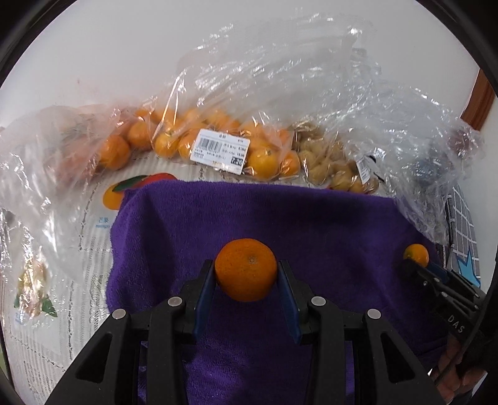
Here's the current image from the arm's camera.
grip width for the large round orange seen at (246, 263)	37 millimeters
larger camera distance the purple towel seen at (341, 242) or the smaller orange seen at (291, 165)	the smaller orange
